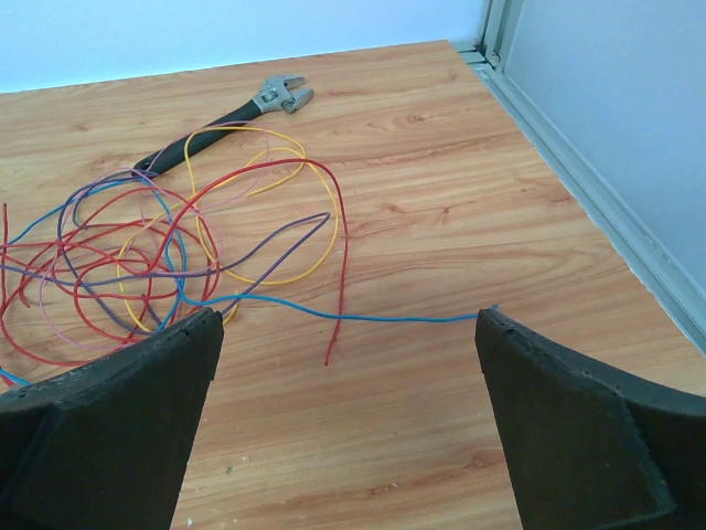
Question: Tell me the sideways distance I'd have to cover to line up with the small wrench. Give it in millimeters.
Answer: Left: 68 mm.

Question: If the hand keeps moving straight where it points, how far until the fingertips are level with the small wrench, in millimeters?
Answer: 307 mm.

